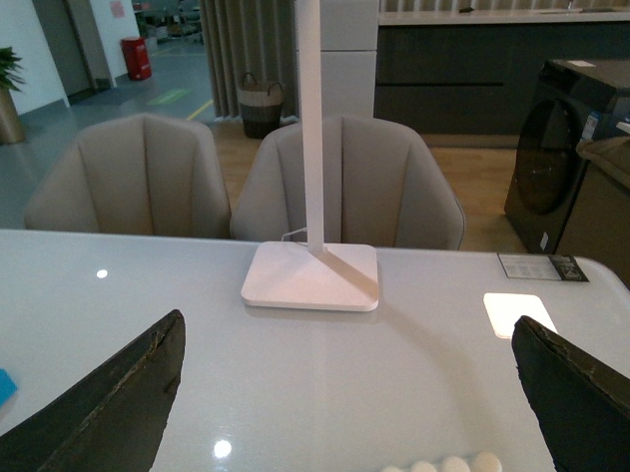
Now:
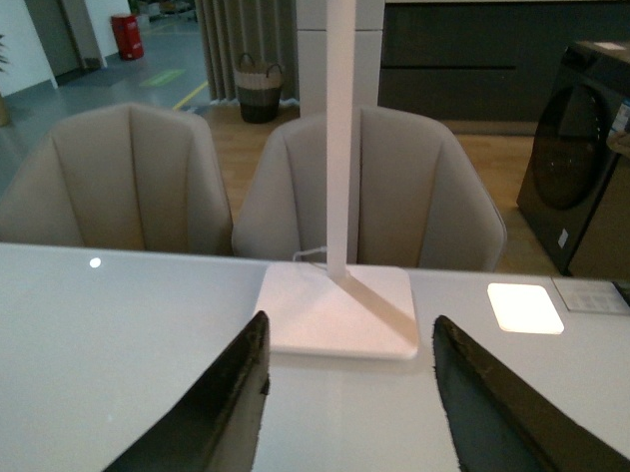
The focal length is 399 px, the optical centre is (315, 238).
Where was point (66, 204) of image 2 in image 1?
[87, 199]
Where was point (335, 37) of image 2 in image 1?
[306, 55]
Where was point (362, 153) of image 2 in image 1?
[343, 153]
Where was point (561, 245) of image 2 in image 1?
[543, 248]
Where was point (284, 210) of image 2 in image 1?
[275, 202]
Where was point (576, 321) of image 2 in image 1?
[512, 285]
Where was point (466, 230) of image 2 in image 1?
[431, 217]
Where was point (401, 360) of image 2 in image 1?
[364, 311]
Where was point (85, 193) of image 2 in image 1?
[104, 189]
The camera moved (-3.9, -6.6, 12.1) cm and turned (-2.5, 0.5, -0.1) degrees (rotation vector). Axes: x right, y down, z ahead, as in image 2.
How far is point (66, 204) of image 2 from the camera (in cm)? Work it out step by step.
In image 1: (87, 199)
Lens distortion: small
Corrected for the turn = (87, 199) rotated by (2.5, -0.5, 0.1) degrees = (81, 181)
Disparity in y = 181 − 204 = -23 px
Pixels from centre = 181 − 238 = -57 px
Depth = (focal length × move down − pixels from centre × move ahead) ÷ disparity = (399 × (-6.6) − (-57) × 12.1) ÷ (-23) = (-2633.4 − (-689.7)) ÷ (-23) = -1943.7 ÷ (-23) = 84.5 cm
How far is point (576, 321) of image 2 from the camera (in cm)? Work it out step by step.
In image 1: (512, 285)
Lens distortion: small
Corrected for the turn = (512, 285) rotated by (2.5, -0.5, 0.1) degrees = (507, 268)
Disparity in x = 507 − 576 = -69 px
Pixels from centre = 507 − 315 = 192 px
Depth = (focal length × move right − pixels from centre × move ahead) ÷ disparity = (399 × (-3.9) − 192 × 12.1) ÷ (-69) = (-1556.1 − 2323.2) ÷ (-69) = -3879.3 ÷ (-69) = 56.2 cm
